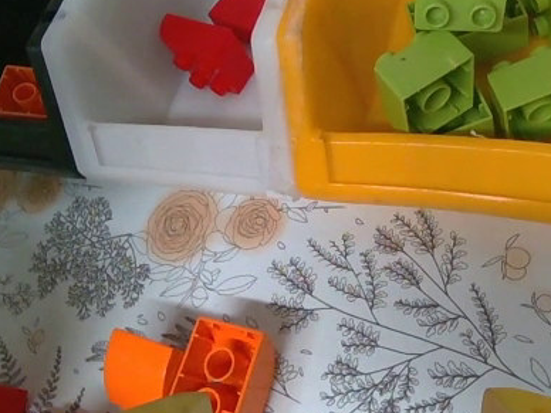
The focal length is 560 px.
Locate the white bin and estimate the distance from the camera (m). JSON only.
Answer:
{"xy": [152, 142], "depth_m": 0.257}

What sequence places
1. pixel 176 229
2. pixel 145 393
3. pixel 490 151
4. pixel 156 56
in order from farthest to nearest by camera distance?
pixel 156 56 > pixel 176 229 > pixel 145 393 > pixel 490 151

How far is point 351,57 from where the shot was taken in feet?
0.764

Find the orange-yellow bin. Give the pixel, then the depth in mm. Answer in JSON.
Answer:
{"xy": [450, 171], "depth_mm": 191}

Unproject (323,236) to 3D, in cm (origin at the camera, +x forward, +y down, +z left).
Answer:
(24.8, 1.3, -2.2)

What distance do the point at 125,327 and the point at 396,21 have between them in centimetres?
19.8

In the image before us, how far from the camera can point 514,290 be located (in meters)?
0.203

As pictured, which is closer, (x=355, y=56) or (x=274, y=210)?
(x=355, y=56)

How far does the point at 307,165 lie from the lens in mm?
216

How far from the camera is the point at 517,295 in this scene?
0.202 metres

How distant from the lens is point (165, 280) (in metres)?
0.274

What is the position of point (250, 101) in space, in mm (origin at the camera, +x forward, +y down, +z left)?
(299, -56, 12)

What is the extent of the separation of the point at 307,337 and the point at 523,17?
0.160 m

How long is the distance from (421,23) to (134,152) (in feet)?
0.464

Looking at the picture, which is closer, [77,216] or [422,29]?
[422,29]

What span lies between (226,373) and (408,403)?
0.072 m

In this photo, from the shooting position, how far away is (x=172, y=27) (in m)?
0.298

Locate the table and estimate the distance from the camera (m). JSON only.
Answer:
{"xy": [450, 334], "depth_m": 0.206}

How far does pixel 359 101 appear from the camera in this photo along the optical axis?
243 millimetres

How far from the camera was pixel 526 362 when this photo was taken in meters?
0.190
